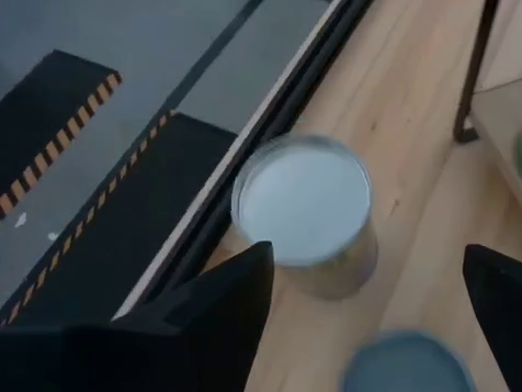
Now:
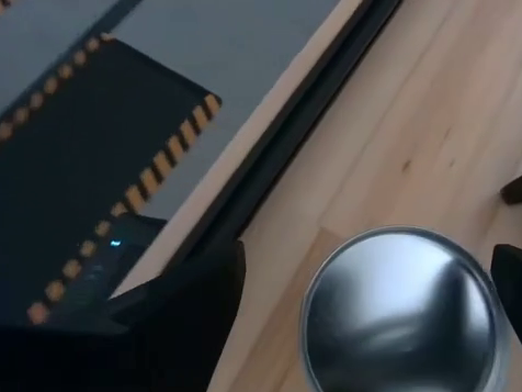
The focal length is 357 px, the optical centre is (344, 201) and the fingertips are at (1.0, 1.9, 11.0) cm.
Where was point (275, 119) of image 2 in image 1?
[269, 107]
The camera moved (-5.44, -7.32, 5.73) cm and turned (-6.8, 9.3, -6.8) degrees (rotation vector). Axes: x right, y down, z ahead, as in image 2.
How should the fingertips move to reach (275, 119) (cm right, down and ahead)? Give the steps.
In image 1: (269, 107)
Lens distortion: small
Corrected for the turn = (269, 107) rotated by (6.8, -9.3, 6.8) degrees = (217, 41)
Shift in y = 41 - 119 = -78 px
Pixels from centre = 41 - 201 = -160 px
Depth = (focal length * move down - pixels from centre * move ahead) / shift = (357 * (-7.32) - (-160) * 5.73) / (-78) = (-2613.24 - (-916.8)) / (-78) = -1696.44 / (-78) = 21.7 cm
Right of the camera = (x - centre x) * depth / focal length = (275 - 344) * 21.7 / 357 = -4.2 cm
Down from the camera = (y - centre y) * depth / focal length = (119 - 201) * 21.7 / 357 = -5.0 cm
Offset = (right, down, depth) - fingertips = (-4.2, -5.0, 21.7) - (1.0, 1.9, 11.0) = (-5.2, -6.9, 10.7) cm
Would closing now pinch that exact spot? no
